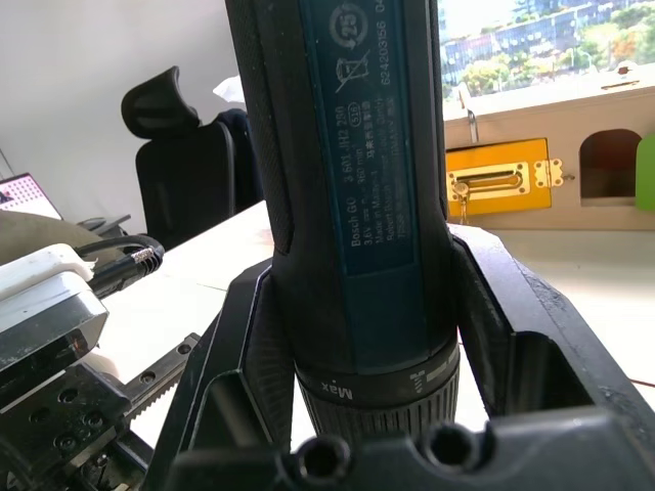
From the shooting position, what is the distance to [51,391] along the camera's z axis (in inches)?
5.84

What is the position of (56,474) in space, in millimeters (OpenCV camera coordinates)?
(-93, 80, 137)

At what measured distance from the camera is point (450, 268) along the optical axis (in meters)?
0.078

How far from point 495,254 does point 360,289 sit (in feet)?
0.084

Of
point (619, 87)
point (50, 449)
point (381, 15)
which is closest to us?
point (381, 15)

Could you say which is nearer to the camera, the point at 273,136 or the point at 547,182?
the point at 273,136

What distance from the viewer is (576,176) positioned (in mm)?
353

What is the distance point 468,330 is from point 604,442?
2.9 centimetres

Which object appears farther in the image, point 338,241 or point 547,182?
point 547,182

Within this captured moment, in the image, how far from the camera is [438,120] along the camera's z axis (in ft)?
0.225

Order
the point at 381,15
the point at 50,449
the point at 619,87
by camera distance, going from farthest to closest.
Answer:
the point at 619,87
the point at 50,449
the point at 381,15

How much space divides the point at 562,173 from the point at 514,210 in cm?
5.2

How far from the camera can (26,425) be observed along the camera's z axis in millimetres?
140

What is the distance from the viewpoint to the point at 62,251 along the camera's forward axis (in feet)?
0.433

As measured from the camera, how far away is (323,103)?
0.062 metres

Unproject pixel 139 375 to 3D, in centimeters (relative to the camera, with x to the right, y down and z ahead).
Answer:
(-8.2, 5.8, 17.4)

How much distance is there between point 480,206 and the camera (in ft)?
1.311

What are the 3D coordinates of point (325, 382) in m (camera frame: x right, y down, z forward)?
(0.000, 0.028, 0.082)

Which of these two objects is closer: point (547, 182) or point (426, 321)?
point (426, 321)

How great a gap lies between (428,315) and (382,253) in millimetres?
17

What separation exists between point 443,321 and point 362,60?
4.9 centimetres

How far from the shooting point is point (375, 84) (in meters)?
0.062
